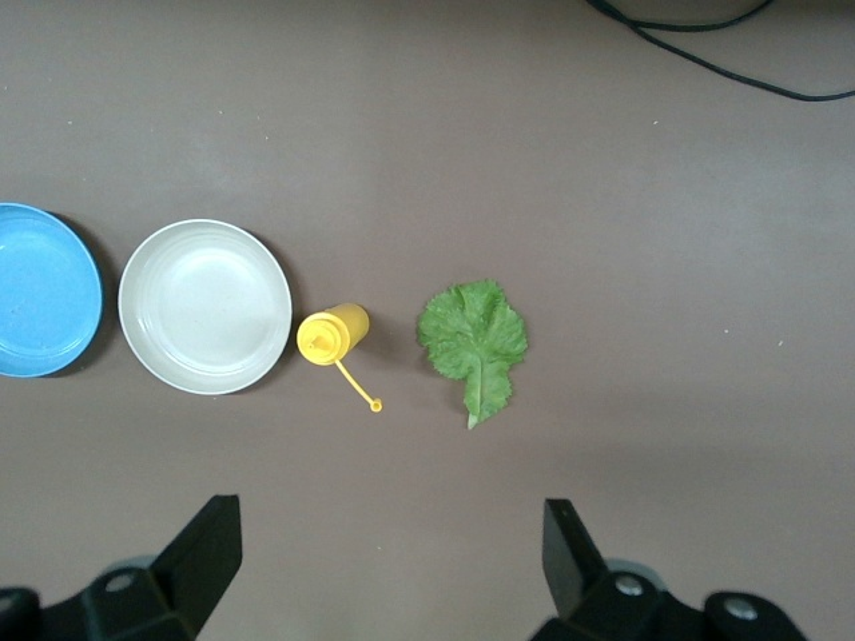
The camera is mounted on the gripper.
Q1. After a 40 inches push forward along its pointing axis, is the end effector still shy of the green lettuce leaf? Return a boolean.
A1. False

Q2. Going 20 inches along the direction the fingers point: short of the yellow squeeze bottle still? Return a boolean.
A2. False

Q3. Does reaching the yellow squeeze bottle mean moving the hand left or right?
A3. The yellow squeeze bottle lies to the gripper's left.

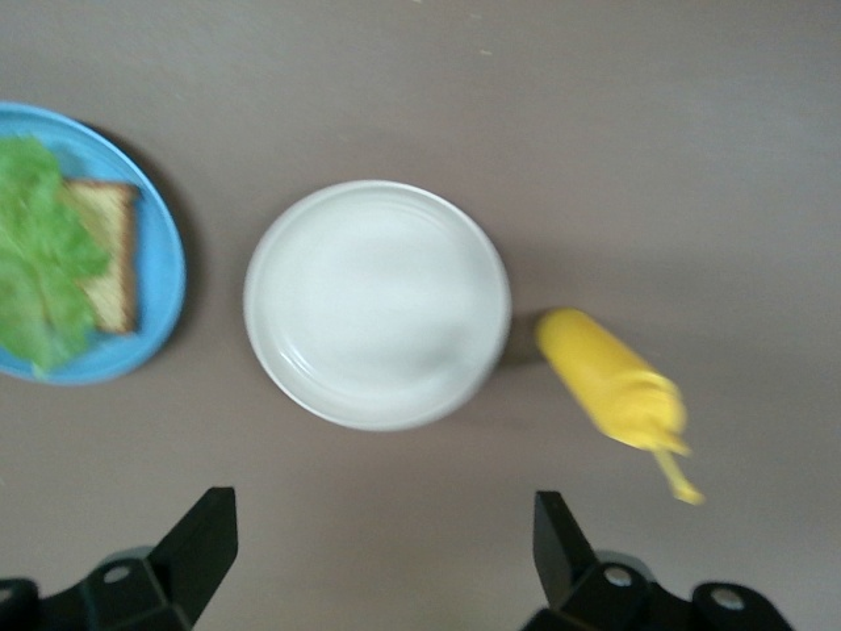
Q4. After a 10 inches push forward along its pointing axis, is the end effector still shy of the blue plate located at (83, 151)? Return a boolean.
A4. False

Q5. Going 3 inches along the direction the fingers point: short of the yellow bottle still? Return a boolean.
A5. True

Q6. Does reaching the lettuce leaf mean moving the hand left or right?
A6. The lettuce leaf lies to the gripper's left.

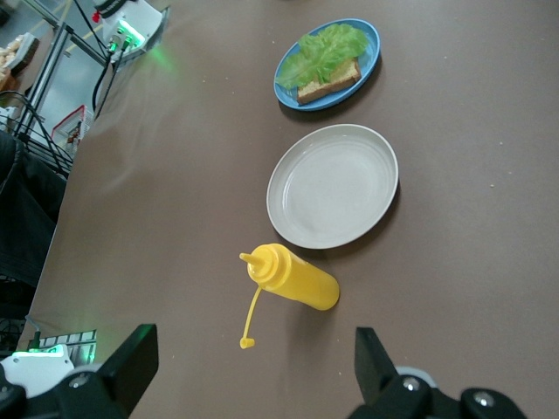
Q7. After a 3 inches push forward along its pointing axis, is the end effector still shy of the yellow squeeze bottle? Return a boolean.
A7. True

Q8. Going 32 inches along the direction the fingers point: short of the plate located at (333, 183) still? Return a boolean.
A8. False

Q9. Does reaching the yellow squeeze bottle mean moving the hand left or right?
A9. The yellow squeeze bottle lies to the gripper's right.

